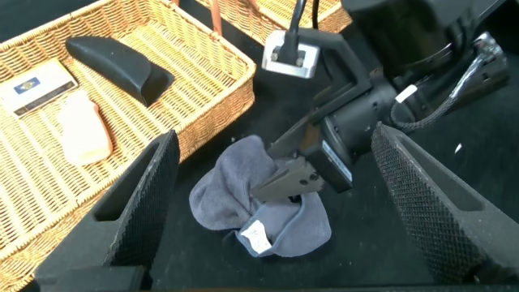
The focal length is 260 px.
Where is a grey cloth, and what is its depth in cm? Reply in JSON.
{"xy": [225, 209], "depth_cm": 28.0}
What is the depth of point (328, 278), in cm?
28.8
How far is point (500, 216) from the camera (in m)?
0.072
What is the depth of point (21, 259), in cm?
25.8
